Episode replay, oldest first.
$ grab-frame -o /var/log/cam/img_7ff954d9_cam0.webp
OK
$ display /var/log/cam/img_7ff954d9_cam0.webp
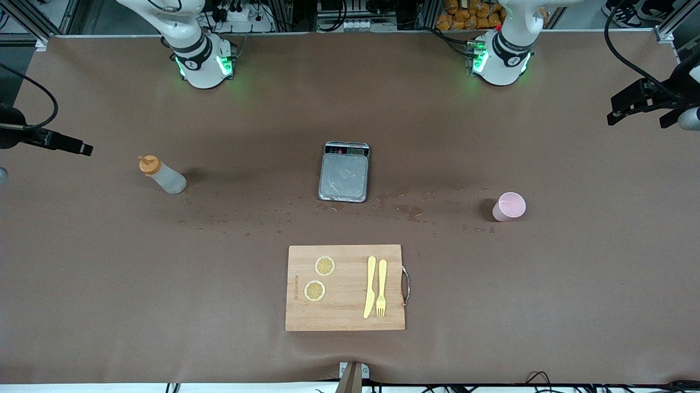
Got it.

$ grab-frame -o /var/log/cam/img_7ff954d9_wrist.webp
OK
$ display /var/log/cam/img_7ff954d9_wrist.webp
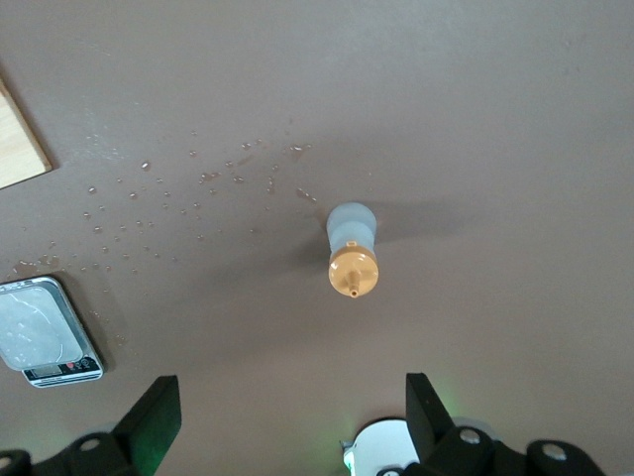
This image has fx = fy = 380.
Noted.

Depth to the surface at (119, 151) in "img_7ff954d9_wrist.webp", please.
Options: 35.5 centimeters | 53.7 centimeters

53.7 centimeters

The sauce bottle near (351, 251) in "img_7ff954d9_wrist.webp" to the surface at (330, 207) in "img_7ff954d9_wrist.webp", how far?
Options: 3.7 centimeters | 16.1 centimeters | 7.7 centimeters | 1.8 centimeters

16.1 centimeters

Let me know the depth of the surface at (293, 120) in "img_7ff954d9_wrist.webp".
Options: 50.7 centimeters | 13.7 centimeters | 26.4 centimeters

50.7 centimeters

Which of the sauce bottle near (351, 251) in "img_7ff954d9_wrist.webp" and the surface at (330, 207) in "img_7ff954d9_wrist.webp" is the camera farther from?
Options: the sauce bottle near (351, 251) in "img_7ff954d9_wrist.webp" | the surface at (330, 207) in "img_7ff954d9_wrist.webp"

the surface at (330, 207) in "img_7ff954d9_wrist.webp"

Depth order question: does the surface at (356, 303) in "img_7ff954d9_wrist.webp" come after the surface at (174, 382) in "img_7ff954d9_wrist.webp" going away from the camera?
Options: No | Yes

Yes

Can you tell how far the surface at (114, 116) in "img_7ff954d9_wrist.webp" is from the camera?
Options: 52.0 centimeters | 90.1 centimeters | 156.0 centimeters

52.0 centimeters

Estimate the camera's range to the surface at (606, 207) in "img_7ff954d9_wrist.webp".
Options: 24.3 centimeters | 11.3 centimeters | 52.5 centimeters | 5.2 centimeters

52.5 centimeters

